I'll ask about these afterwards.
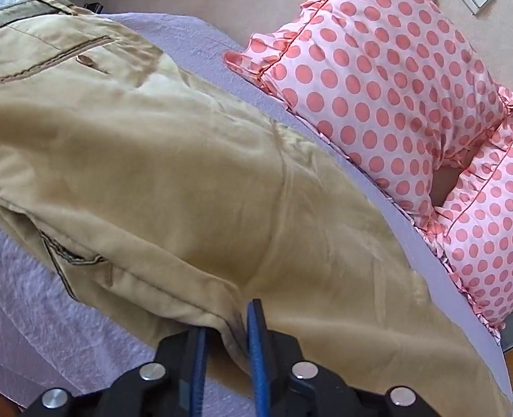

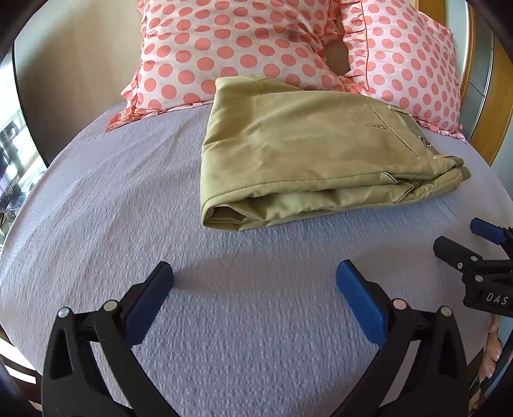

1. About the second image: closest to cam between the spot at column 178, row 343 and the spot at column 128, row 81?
Comparing the spot at column 178, row 343 with the spot at column 128, row 81, the nearer to the camera is the spot at column 178, row 343.
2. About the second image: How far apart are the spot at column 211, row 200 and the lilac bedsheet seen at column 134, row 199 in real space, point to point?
A straight line from the spot at column 211, row 200 to the lilac bedsheet seen at column 134, row 199 would be 9.1 centimeters long.
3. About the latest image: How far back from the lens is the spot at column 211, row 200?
The depth of the spot at column 211, row 200 is 12.3 centimeters.
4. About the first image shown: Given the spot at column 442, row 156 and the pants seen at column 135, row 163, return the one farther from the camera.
Given the spot at column 442, row 156 and the pants seen at column 135, row 163, the farther one from the lens is the spot at column 442, row 156.
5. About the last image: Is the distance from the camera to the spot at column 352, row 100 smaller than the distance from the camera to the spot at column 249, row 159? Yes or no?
no
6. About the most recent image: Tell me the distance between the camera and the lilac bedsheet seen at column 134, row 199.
The lilac bedsheet seen at column 134, row 199 is at a depth of 15.7 centimeters.
